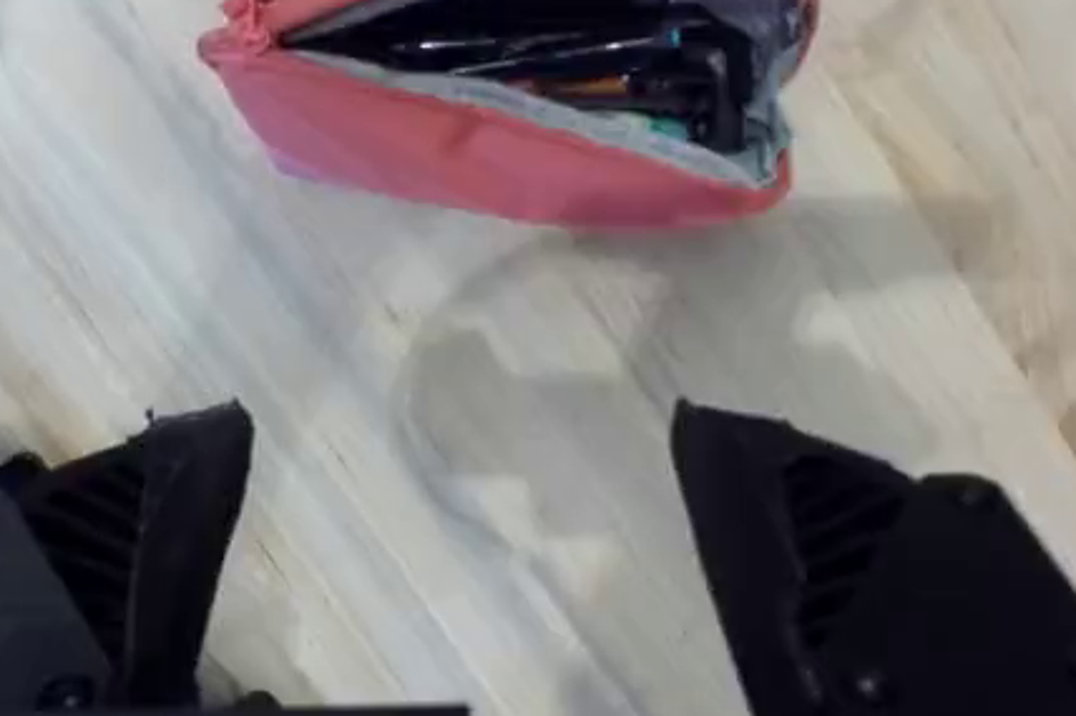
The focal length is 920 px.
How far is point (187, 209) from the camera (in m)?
0.432
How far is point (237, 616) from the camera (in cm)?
46.9
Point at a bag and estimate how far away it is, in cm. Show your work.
Position in the image: (421, 79)
Opposite edges: (199, 46), (778, 94)
Apparent size = √((778 - 199)² + (94 - 46)²) = 581 px
Actual size ≈ 21.5 cm
Distance from the camera = focal length × actual size / apparent size = 920 × 21.5 / 581 = 34.0 cm
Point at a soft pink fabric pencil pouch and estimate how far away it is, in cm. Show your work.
Position in the image: (463, 141)
Opposite edges: (199, 46), (778, 94)
Apparent size = √((778 - 199)² + (94 - 46)²) = 581 px
Actual size ≈ 21.5 cm
Distance from the camera = focal length × actual size / apparent size = 920 × 21.5 / 581 = 34.0 cm
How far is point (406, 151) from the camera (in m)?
0.342
